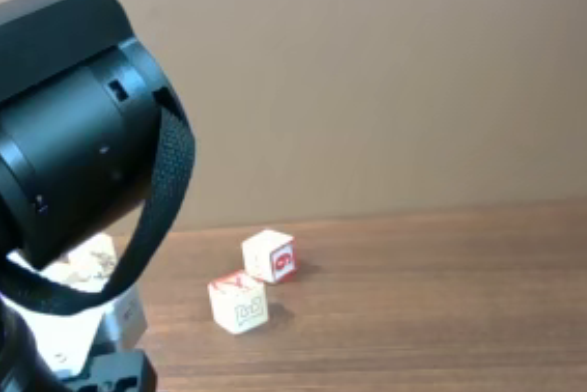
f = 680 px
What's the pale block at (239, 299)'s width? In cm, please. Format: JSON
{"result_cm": 3.7}
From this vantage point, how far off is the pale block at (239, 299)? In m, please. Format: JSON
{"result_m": 0.465}
